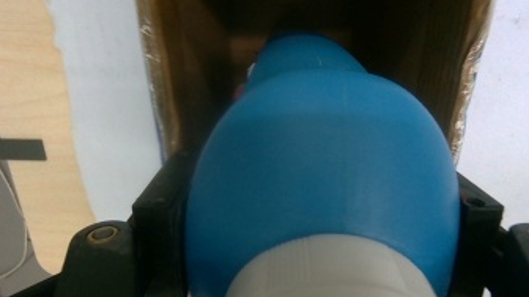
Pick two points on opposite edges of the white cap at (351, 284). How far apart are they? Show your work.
Actual size ≈ 3.2 cm
Opposite edges: (232, 284), (429, 284)
Apparent size = 429 - 232 = 197 px
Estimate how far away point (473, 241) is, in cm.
7.5
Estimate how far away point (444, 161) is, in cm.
7.2
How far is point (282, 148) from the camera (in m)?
0.066
